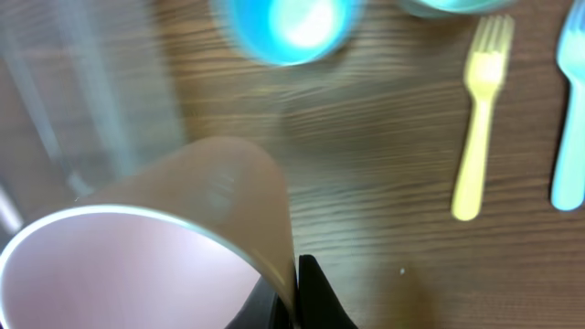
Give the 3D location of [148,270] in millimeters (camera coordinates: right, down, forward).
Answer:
(-54, 41, 113)

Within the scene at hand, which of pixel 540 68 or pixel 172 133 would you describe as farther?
pixel 172 133

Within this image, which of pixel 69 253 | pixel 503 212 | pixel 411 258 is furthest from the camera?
pixel 411 258

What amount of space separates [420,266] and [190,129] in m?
0.259

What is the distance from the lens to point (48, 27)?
283mm

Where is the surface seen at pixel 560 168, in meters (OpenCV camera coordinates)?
(0.213, 0.004, 0.230)

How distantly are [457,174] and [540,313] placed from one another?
0.535 ft

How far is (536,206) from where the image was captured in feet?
0.814

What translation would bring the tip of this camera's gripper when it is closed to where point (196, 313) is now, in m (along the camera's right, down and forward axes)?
(-0.037, 0.024, 0.021)

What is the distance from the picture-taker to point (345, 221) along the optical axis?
286mm

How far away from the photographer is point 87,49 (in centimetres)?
28.2

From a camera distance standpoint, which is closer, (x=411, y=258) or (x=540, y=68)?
(x=540, y=68)

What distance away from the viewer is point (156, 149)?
0.301m

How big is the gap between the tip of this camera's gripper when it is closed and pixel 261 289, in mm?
27

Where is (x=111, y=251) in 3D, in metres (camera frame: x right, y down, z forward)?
(-0.062, 0.031, 0.102)

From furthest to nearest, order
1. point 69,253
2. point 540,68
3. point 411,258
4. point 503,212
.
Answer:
1. point 411,258
2. point 503,212
3. point 540,68
4. point 69,253

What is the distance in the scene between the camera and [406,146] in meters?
0.254

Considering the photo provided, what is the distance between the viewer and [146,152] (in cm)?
30.4

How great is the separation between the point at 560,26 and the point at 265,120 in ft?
0.754

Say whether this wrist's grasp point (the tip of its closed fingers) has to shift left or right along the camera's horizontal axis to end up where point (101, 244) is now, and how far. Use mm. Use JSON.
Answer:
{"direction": "left", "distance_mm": 63}

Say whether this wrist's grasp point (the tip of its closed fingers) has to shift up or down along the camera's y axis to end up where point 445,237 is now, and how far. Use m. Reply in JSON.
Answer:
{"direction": "down", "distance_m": 0.033}

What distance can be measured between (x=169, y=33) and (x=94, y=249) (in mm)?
225

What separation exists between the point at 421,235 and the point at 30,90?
42.3cm

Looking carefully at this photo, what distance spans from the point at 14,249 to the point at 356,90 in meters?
0.229

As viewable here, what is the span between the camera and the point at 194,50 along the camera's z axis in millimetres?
264

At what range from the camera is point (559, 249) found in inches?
10.04

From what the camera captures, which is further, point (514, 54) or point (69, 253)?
point (514, 54)
